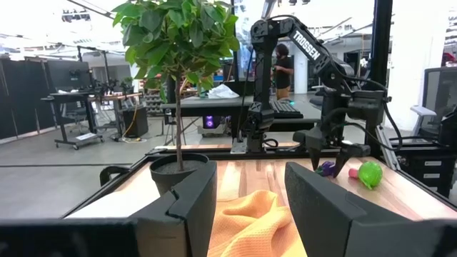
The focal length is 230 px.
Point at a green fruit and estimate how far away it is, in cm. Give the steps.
Position in the image: (370, 170)
Edges: (362, 181), (379, 166)
Apparent size = √((379 − 362)² + (181 − 166)²) = 23 px
Physical size ≈ 5.5 cm
Depth = focal length × physical size / apparent size = 230 × 5.5 / 23 = 55.0 cm
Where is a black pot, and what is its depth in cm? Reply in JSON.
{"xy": [166, 180], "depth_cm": 46.3}
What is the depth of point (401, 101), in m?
3.462
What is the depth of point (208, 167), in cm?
9.7
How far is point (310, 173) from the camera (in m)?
0.091
